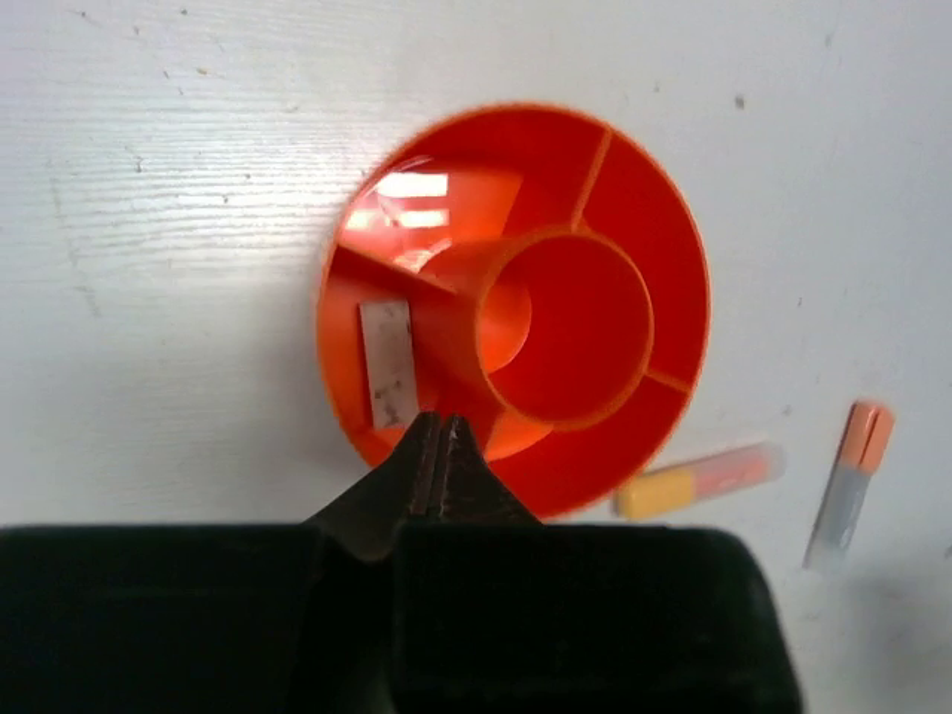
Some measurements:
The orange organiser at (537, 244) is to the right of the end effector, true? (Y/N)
Y.
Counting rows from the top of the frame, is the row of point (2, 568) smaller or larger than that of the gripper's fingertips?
The row number is larger for point (2, 568).
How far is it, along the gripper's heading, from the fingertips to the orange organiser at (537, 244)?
Still 65mm.
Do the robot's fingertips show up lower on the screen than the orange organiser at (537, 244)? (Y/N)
Y.
